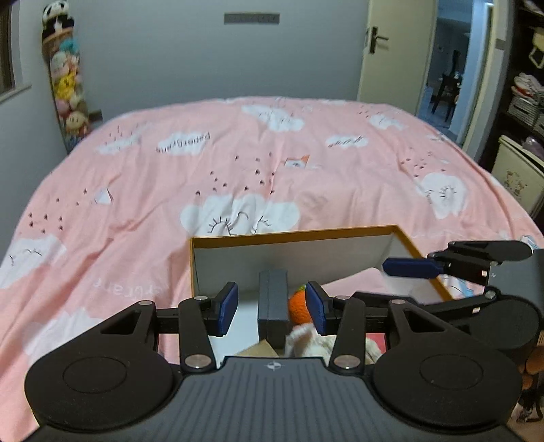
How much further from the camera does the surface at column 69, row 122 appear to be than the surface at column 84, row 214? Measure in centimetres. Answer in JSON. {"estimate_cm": 93.0}
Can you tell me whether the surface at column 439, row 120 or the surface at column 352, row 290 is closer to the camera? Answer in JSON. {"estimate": "surface at column 352, row 290"}
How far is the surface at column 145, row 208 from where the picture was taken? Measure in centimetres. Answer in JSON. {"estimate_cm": 47.9}
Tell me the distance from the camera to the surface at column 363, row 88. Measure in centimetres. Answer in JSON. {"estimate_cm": 188.7}
